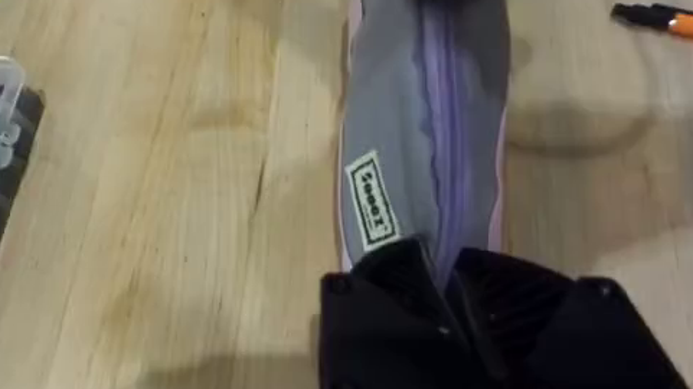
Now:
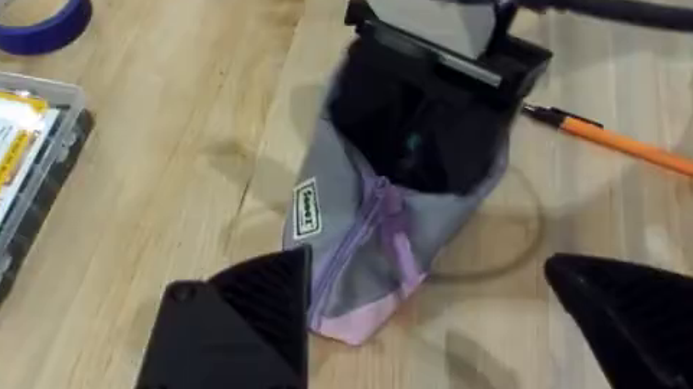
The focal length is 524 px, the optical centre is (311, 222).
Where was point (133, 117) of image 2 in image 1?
[94, 90]
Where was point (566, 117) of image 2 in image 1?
[676, 14]
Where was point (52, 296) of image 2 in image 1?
[24, 354]
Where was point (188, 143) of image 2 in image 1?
[173, 117]
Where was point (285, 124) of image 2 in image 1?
[300, 74]
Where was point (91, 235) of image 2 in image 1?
[64, 262]
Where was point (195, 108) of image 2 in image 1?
[175, 68]
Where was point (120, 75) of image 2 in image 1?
[68, 35]
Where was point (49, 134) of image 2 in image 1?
out of view
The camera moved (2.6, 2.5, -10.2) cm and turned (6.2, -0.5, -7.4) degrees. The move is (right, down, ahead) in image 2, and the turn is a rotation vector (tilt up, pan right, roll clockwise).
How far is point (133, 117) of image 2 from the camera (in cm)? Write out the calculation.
Match in image 1: (94, 90)
Lens distortion: small
With the camera's turn undone = (94, 90) rotated by (-6.2, 0.5, 7.4) degrees = (119, 124)
Disparity in x = 119 - 133 = -14 px
Pixels from centre = 119 - 311 = -192 px
Depth = (focal length * move right - pixels from centre * move ahead) / disparity = (524 * 2.6 - (-192) * (-10.2)) / (-14) = (1362.4 - 1958.4) / (-14) = -596 / (-14) = 42.6 cm
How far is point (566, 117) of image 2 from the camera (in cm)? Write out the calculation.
Match in image 1: (676, 14)
Lens distortion: small
With the camera's turn undone = (676, 14) rotated by (-6.2, 0.5, 7.4) degrees = (691, 123)
Disparity in x = 691 - 566 = 125 px
Pixels from centre = 691 - 311 = 380 px
Depth = (focal length * move right - pixels from centre * move ahead) / disparity = (524 * 2.6 - 380 * (-10.2)) / 125 = (1362.4 - (-3876)) / 125 = 5238.4 / 125 = 41.9 cm
